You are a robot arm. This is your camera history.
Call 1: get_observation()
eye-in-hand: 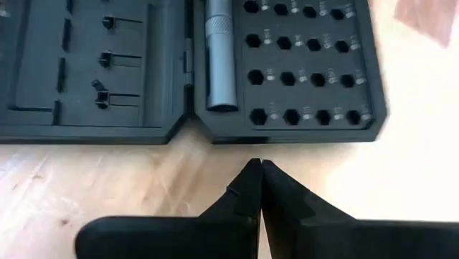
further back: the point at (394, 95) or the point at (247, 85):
The point at (394, 95).
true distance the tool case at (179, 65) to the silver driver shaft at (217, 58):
17 millimetres.
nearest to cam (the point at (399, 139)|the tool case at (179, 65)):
The tool case at (179, 65).
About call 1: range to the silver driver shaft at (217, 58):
97 millimetres.
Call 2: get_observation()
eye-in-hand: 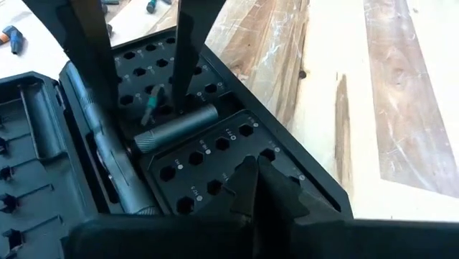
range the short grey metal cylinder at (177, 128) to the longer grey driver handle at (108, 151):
34 millimetres.
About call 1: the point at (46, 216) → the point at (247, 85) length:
96 millimetres.
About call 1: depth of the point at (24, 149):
93 millimetres.
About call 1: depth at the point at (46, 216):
89 millimetres.
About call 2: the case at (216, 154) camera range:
114 millimetres.
